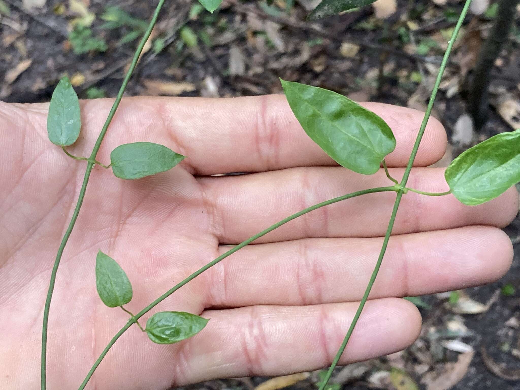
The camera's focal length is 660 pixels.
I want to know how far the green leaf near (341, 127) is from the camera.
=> Roughly 17.5 centimetres.
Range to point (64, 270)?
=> Roughly 20.1 centimetres.
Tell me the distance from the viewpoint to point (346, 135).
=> Roughly 17.5 centimetres.
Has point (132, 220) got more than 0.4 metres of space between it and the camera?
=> No.
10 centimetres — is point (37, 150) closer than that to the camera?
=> No.
